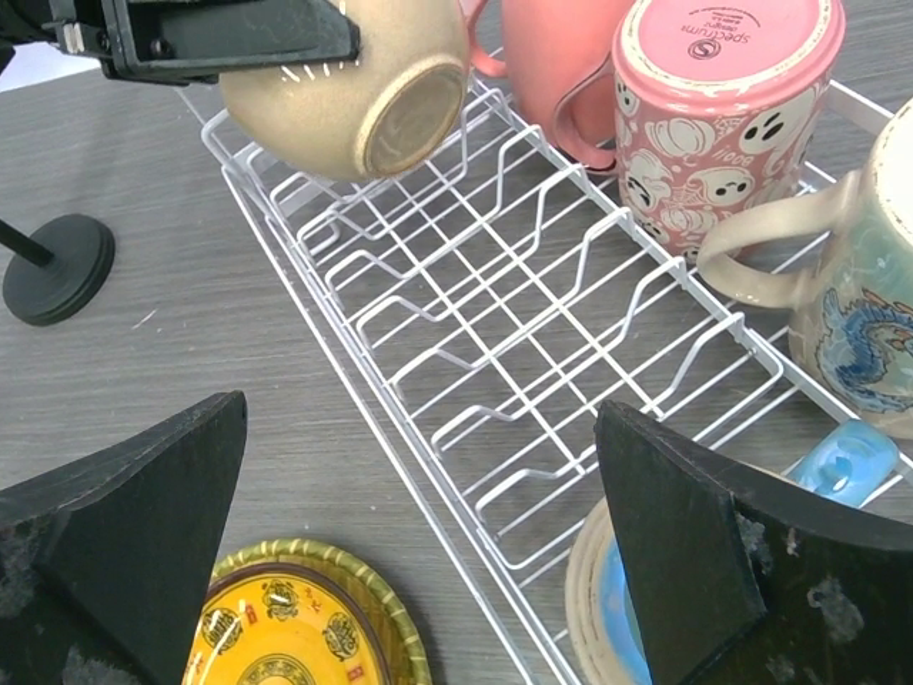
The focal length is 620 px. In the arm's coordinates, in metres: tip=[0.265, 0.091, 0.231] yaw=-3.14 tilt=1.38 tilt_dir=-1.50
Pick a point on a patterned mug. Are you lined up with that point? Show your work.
Patterned mug: pixel (721, 64)
Going straight down, the gripper lands at: (551, 556)
Error right in the image ≈ 0.103 m
Error up in the image ≈ 0.152 m
Image right, in the arm's axes = (cos(yaw), sin(yaw)) = (cos(-3.14), sin(-3.14)) = (-1.000, -0.002)
Image up, in the arm's axes = (-sin(yaw), cos(yaw)) = (0.002, -1.000)
Move = error right × image right + error up × image up = 0.103 × (-1.000, -0.002) + 0.152 × (0.002, -1.000) = (-0.103, -0.152) m
Target = tip + move = (0.265, 0.091) + (-0.103, -0.152) = (0.162, -0.061) m
Distance to move = √((-0.103)² + (-0.152)²) = 0.184 m
Lined up (within 0.02 m)? 0.184 ≥ 0.02, so no
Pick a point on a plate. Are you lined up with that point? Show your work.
Plate: pixel (305, 621)
Going straight down, the gripper lands at: (551, 556)
Error right in the image ≈ -0.126 m
Error up in the image ≈ -0.033 m
Image right, in the arm's axes = (cos(yaw), sin(yaw)) = (cos(-3.14), sin(-3.14)) = (-1.000, -0.002)
Image up, in the arm's axes = (-sin(yaw), cos(yaw)) = (0.002, -1.000)
Move = error right × image right + error up × image up = -0.126 × (-1.000, -0.002) + (-0.033) × (0.002, -1.000) = (0.126, 0.033) m
Target = tip + move = (0.265, 0.091) + (0.126, 0.033) = (0.391, 0.124) m
Distance to move = √(0.126² + 0.033²) = 0.130 m
Lined up (within 0.02 m)? 0.130 ≥ 0.02, so no
